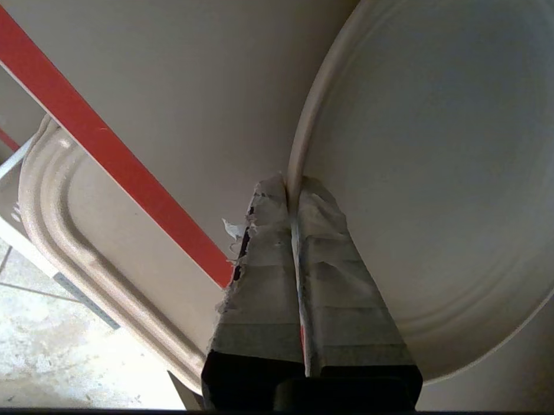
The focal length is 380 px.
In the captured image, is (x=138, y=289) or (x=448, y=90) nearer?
(x=448, y=90)

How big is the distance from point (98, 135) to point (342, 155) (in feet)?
0.300

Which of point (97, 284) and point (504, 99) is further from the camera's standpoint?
point (97, 284)

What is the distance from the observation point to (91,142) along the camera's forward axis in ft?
0.371

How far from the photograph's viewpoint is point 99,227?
8.58 inches

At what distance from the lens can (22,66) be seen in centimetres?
10.0

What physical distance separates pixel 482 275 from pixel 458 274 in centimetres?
1.6

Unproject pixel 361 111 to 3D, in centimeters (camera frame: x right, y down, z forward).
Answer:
(3.3, -3.8, 15.2)

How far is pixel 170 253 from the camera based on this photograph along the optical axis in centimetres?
23.9

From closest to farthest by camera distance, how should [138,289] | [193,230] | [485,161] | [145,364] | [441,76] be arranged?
[193,230]
[441,76]
[485,161]
[138,289]
[145,364]

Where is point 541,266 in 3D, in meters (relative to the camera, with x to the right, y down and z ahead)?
(0.143, 0.032, 0.211)

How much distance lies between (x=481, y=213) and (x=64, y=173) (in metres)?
0.228

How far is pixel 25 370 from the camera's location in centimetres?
56.5

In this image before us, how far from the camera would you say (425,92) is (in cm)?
16.4

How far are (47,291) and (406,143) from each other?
1.910 feet

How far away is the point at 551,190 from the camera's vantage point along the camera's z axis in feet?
0.681

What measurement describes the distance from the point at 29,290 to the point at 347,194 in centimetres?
56.4

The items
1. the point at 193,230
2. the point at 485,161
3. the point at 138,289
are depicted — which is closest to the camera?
the point at 193,230

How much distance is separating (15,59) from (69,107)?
1.7 centimetres

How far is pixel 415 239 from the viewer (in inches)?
7.58

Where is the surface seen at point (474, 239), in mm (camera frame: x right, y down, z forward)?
(106, 17, 209)

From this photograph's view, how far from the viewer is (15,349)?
1.810ft
